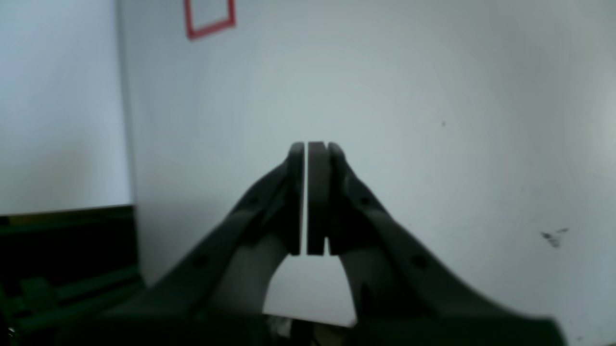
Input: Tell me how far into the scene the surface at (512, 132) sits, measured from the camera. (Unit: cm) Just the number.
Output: 22.0
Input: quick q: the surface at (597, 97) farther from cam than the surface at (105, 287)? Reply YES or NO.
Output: NO
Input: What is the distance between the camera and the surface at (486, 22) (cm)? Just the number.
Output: 22.9
